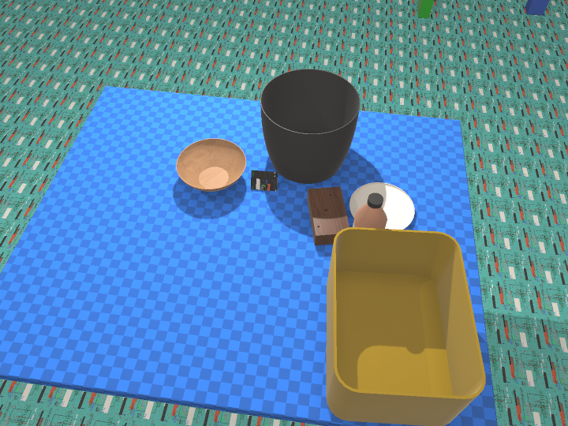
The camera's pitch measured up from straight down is 37°.
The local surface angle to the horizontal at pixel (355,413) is 90°.
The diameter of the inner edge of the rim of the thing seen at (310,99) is 0.230 m.
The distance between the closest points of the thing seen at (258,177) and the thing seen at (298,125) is 0.018 m.
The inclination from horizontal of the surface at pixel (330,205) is 1°.
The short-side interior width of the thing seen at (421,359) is 0.234 m.
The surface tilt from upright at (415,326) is 90°.
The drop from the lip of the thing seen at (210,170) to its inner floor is 0.056 m.
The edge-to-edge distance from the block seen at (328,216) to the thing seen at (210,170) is 0.160 m.
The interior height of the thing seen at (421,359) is 0.159 m.
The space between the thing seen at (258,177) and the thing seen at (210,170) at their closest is 0.016 m.
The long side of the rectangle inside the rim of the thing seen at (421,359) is 0.311 m.
